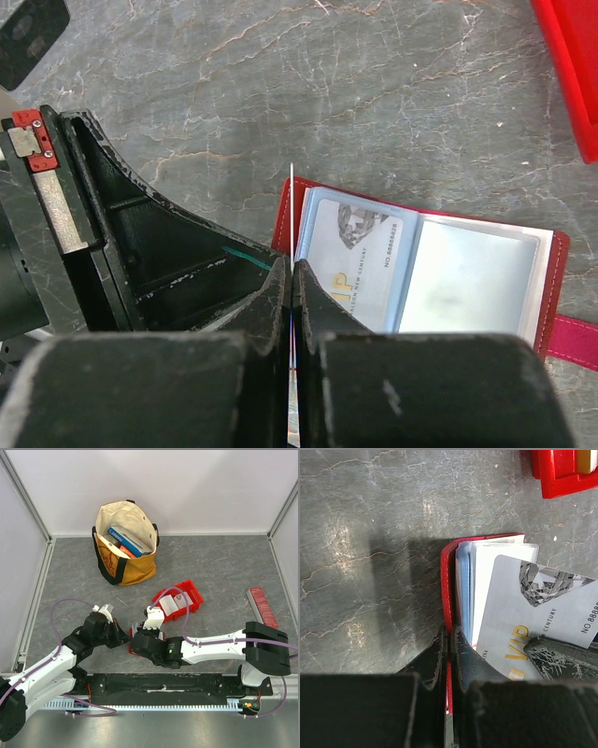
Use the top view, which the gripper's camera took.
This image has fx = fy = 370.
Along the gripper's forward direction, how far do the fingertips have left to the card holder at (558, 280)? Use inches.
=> 0.5 inches
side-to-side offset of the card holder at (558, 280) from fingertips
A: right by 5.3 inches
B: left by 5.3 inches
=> A
